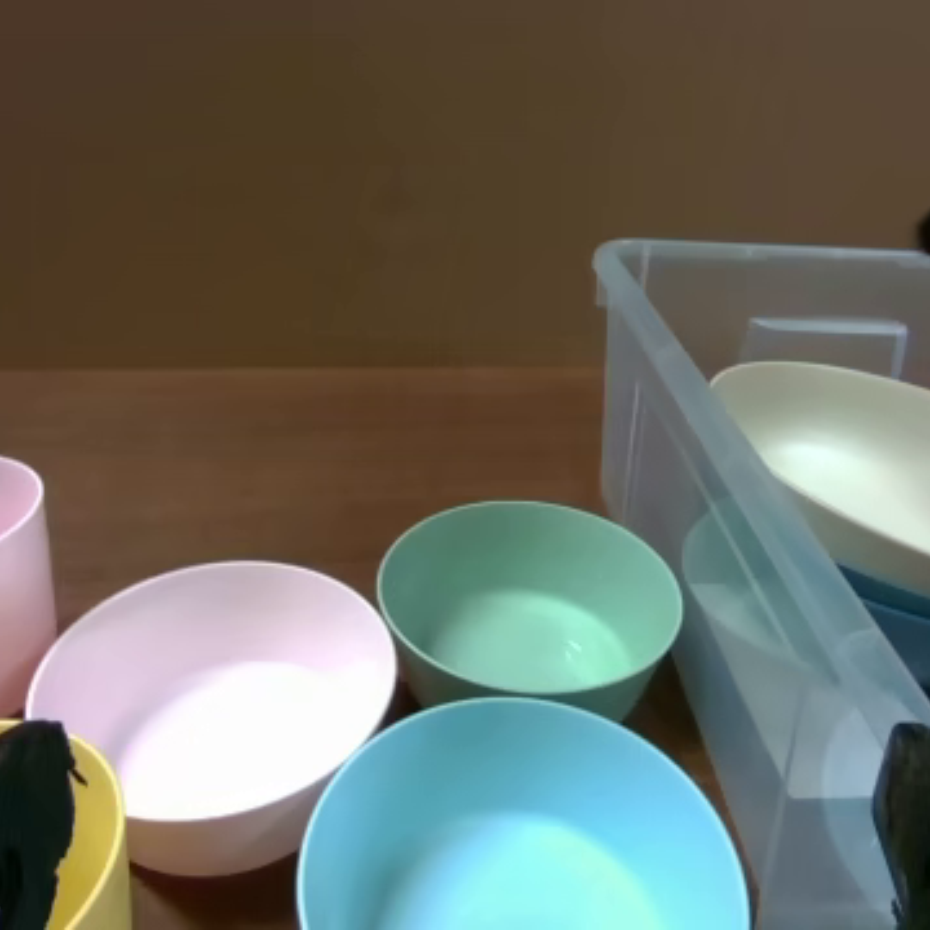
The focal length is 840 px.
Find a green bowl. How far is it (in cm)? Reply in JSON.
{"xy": [533, 605], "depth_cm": 38.3}
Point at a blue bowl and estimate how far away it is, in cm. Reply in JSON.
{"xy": [510, 817], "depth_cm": 27.8}
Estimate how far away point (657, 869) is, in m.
0.252
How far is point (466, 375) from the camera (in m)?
0.610
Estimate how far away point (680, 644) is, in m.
0.346
